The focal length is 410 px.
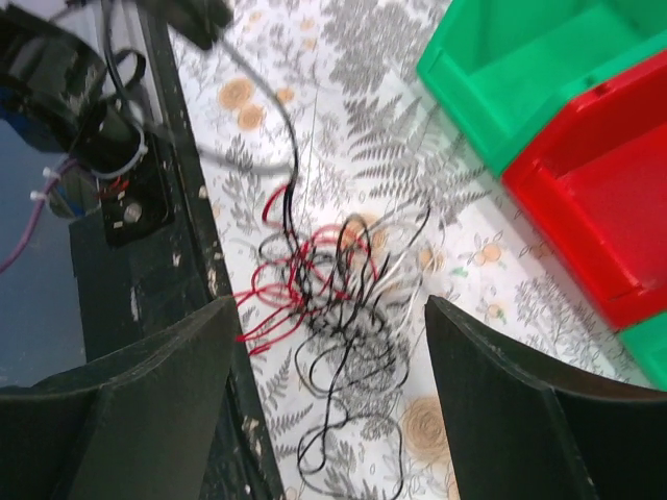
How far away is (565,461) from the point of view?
2.40 inches

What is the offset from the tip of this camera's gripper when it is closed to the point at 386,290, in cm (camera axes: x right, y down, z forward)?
(4.0, 0.7, 15.5)

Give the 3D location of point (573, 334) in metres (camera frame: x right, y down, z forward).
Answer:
(0.155, 0.052, 0.262)

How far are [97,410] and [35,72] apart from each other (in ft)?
1.090

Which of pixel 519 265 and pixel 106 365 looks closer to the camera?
pixel 106 365

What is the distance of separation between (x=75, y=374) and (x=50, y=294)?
1.248ft

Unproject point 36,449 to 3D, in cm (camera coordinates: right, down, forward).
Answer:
(-4.0, 2.6, 5.4)

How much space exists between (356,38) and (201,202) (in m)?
0.222

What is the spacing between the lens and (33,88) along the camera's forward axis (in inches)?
11.54

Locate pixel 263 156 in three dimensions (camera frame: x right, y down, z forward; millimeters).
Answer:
(-66, -91, 380)

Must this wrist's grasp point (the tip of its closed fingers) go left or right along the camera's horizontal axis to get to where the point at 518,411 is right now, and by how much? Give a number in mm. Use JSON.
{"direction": "right", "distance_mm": 36}

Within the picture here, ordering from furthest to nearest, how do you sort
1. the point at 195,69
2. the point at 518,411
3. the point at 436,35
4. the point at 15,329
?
the point at 195,69 → the point at 15,329 → the point at 436,35 → the point at 518,411

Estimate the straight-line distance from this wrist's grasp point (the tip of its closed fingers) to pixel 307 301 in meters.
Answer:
0.170

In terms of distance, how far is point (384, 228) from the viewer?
1.058 ft

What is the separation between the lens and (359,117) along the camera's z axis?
1.206ft

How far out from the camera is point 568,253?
249 millimetres

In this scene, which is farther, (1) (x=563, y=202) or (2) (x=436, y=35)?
(2) (x=436, y=35)

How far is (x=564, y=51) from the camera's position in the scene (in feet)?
1.097

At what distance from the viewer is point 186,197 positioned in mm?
395

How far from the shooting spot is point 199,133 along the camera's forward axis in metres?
0.410

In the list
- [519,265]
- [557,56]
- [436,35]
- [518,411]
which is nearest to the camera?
[518,411]

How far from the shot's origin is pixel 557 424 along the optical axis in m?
0.063

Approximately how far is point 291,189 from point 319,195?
0.091 feet

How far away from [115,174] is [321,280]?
0.794ft

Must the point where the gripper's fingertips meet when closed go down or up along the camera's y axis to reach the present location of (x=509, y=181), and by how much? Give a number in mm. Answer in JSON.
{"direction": "up", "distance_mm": 68}

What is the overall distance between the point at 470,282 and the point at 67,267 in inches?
14.66

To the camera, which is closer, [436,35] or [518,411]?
[518,411]
